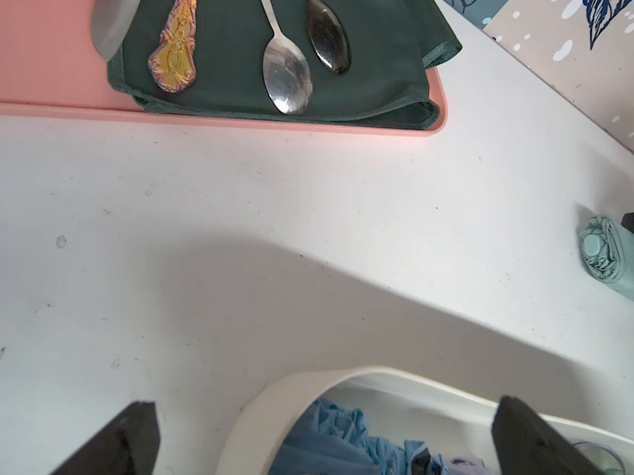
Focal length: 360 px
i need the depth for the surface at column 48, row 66 approximately 18.3 centimetres
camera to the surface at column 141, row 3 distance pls approximately 20.9 centimetres
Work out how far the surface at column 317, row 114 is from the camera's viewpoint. approximately 25.2 centimetres
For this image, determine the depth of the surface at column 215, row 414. approximately 18.8 centimetres
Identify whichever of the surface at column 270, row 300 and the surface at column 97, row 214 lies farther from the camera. the surface at column 270, row 300
